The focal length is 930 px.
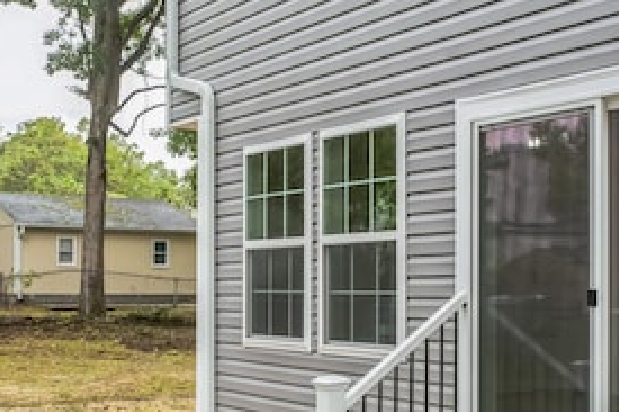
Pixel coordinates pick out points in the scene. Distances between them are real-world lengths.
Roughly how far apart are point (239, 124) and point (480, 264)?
2.57 meters

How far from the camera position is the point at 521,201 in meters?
4.48

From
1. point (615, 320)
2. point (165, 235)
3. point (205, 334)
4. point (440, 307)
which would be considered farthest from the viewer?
point (165, 235)

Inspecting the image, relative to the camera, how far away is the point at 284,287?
6.10 meters

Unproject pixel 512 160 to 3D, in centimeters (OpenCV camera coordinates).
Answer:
(97, -21, 455)

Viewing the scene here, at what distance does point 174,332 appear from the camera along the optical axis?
21.4m

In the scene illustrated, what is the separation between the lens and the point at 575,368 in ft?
13.7

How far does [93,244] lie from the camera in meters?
22.3

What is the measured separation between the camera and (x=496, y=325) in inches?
179

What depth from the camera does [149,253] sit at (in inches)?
1288

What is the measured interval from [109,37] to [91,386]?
11.2 meters

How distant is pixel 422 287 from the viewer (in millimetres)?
4992

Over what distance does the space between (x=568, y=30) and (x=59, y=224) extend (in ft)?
93.6

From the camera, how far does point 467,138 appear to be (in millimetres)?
4761

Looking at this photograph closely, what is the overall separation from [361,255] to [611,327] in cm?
175

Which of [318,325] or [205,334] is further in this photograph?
[205,334]

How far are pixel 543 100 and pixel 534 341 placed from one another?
3.65 ft

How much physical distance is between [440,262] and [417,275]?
0.18 m

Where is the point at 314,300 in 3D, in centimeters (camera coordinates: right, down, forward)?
(2, 60, 581)

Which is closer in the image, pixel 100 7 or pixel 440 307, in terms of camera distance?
pixel 440 307

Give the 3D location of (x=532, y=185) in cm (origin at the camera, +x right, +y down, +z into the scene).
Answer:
(104, -9, 442)

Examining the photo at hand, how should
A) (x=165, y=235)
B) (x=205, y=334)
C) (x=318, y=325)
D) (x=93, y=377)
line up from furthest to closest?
(x=165, y=235), (x=93, y=377), (x=205, y=334), (x=318, y=325)

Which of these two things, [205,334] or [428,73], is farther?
[205,334]
